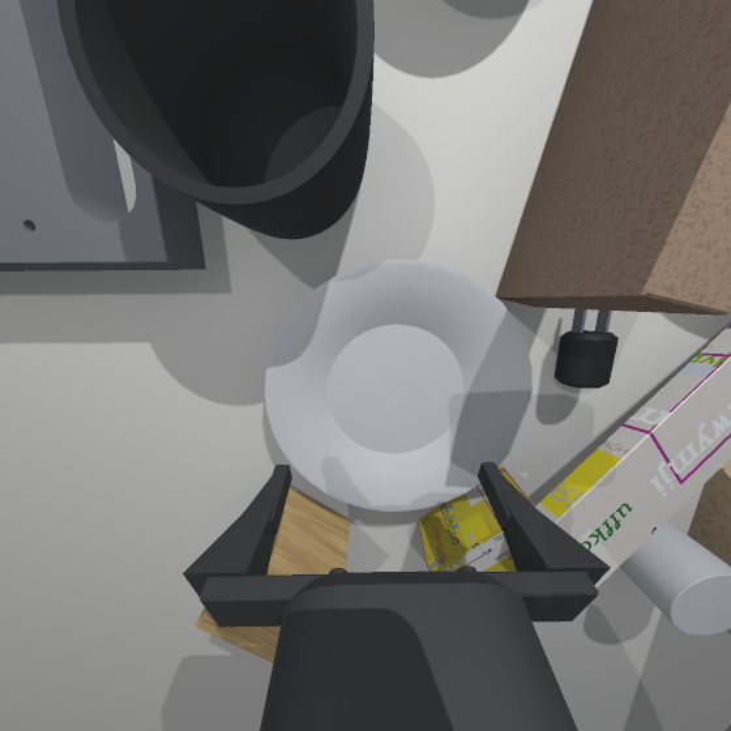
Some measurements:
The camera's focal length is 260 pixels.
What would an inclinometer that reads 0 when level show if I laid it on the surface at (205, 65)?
86°
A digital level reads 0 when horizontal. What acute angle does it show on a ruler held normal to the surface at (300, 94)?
90°
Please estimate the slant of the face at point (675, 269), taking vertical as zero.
90°
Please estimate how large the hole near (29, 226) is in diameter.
5 mm
